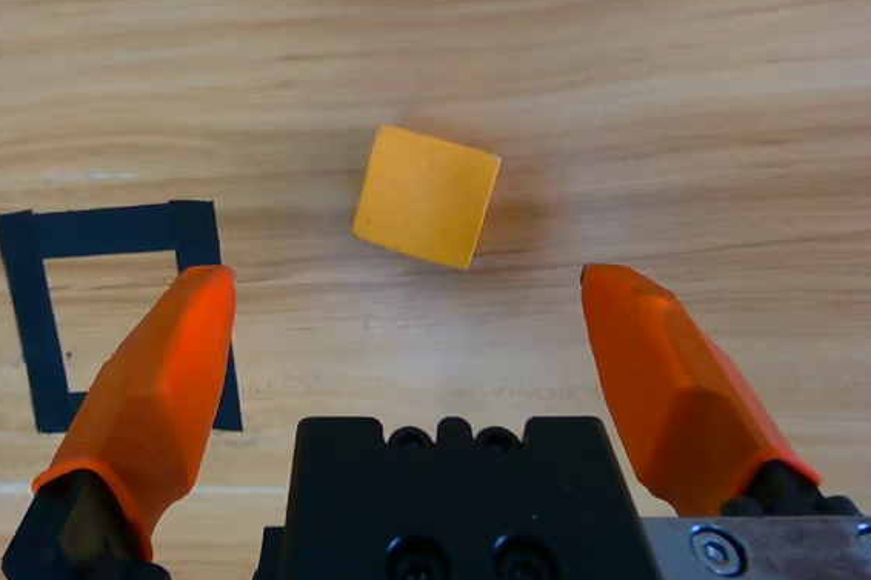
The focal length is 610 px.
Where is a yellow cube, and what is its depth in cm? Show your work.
Position in the image: (427, 190)
Edge pixels: (365, 180), (484, 213)
Size in the image = √((484 - 365)² + (213 - 180)²) = 123 px
Physical size ≈ 3.9 cm
Depth = focal length × physical size / size in the image = 610 × 3.9 / 123 = 19.3 cm
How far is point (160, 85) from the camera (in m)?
0.238
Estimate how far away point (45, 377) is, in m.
0.273
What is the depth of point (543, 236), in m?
0.230
